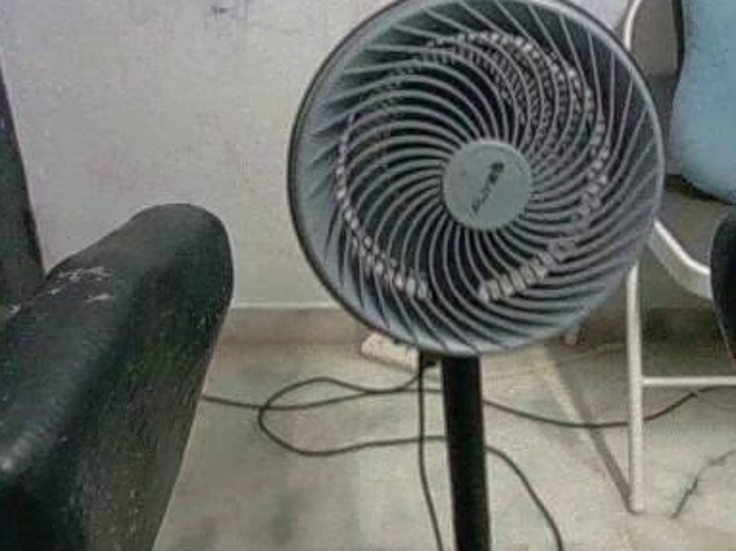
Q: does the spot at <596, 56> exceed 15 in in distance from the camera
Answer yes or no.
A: Yes.
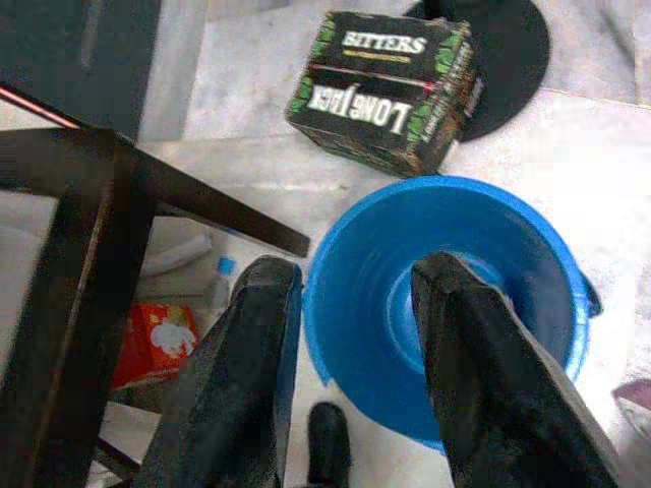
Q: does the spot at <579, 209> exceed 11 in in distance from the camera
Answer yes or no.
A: Yes.
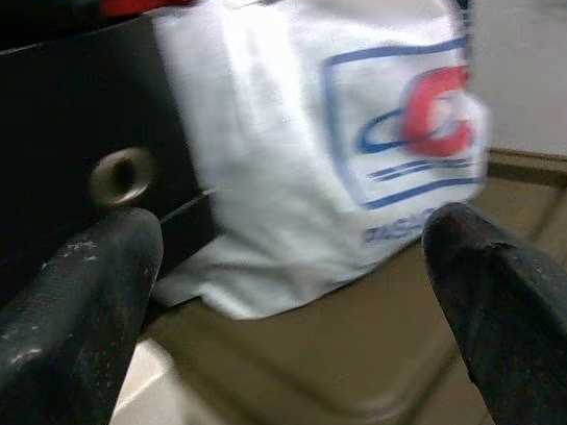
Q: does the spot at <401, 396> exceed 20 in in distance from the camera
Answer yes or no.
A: No.
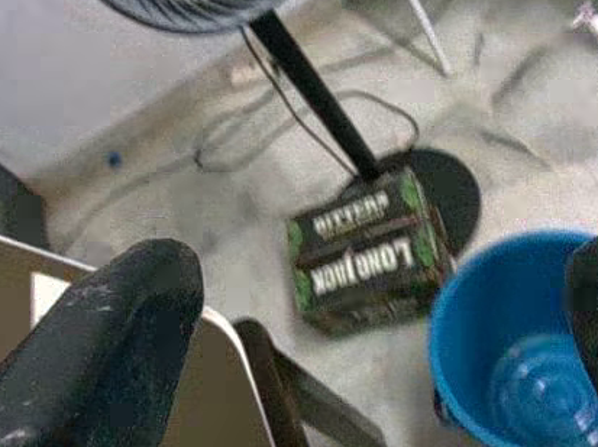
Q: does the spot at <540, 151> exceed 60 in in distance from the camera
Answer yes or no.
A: No.
